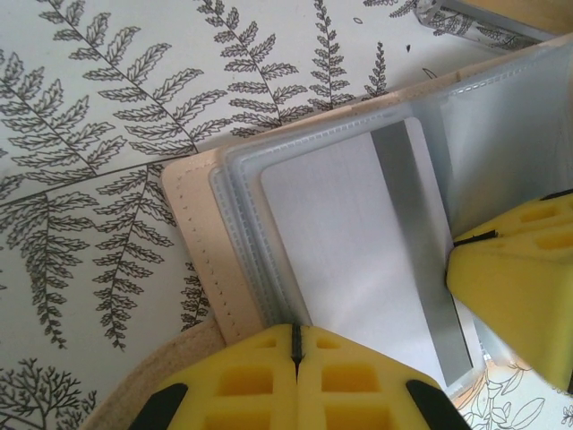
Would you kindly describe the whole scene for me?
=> An open card holder with clear plastic sleeves and a beige cover lies on a white surface printed with dark fern leaves. A pale card with a dark stripe sits in one of the sleeves. Yellow gripper fingers reach in from the bottom and right edges of the photo.
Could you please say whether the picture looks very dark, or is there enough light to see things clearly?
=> There is enough light to see clearly.
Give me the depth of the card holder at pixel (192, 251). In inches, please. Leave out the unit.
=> 3.5
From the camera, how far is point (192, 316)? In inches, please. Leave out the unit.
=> 3.6
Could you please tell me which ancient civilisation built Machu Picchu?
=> The Inca
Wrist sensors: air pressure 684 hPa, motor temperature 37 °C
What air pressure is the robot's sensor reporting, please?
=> 684 hPa
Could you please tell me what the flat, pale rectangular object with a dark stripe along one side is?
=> It is a plastic card with a dark stripe, tucked inside a clear sleeve.
